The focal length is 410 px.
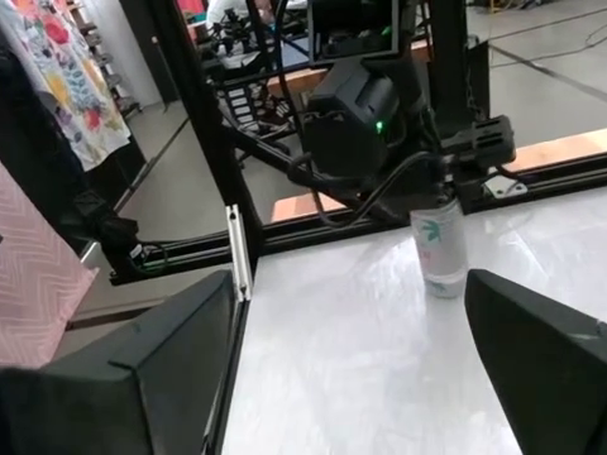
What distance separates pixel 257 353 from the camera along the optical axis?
0.535 m

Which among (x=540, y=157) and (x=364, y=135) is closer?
(x=364, y=135)

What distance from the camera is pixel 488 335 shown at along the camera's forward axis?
98 millimetres

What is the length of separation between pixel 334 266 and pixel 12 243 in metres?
2.053

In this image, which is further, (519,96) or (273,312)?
(519,96)

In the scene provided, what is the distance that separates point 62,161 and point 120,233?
0.493ft

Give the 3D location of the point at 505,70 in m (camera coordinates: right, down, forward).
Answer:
(1.873, -1.460, 3.797)

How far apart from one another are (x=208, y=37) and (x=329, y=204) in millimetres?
2421

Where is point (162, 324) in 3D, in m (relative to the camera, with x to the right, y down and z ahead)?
(-0.025, 0.018, 0.075)

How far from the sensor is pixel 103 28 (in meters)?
4.549

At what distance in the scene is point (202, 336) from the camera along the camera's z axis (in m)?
0.079

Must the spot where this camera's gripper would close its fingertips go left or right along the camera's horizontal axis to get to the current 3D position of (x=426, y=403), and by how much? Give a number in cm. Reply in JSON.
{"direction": "right", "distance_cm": 11.2}

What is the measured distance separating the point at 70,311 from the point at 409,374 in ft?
7.645

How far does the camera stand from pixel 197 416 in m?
0.079

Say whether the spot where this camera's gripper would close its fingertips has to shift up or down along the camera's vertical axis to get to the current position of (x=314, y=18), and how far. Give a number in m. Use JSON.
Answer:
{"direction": "up", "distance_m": 0.184}

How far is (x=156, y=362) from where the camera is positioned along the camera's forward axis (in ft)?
0.206

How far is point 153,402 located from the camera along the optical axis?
0.199ft

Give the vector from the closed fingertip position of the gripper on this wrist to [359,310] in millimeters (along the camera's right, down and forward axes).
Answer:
(62, 91, 441)

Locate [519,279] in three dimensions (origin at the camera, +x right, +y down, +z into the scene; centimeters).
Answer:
(27.2, 6.6, 51.7)

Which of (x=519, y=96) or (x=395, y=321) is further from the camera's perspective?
(x=519, y=96)

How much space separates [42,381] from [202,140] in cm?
60.7

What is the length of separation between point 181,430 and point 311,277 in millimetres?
565

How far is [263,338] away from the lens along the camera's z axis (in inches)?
21.82

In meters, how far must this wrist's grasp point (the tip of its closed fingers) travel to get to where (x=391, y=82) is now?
0.252

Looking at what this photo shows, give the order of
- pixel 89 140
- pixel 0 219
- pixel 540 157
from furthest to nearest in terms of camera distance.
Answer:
pixel 89 140 > pixel 0 219 > pixel 540 157

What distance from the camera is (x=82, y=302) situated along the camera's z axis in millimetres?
2392

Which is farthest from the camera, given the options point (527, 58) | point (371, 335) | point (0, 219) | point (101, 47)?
point (101, 47)
